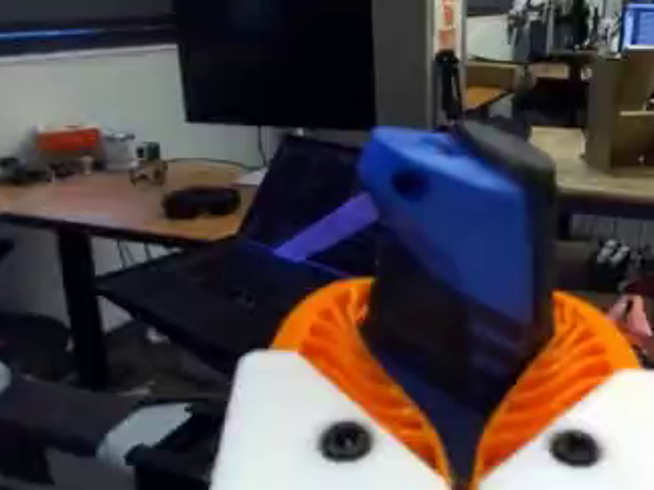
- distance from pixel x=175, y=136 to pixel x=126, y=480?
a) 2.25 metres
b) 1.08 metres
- a
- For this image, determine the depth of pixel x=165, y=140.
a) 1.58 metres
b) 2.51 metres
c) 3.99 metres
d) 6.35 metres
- b
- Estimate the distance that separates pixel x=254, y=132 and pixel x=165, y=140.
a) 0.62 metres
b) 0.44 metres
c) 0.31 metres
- b
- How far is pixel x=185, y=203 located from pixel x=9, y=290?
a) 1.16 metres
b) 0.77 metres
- b
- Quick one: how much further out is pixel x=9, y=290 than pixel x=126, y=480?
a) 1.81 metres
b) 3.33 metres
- a
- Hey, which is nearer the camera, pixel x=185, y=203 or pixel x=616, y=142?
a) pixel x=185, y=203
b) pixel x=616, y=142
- a
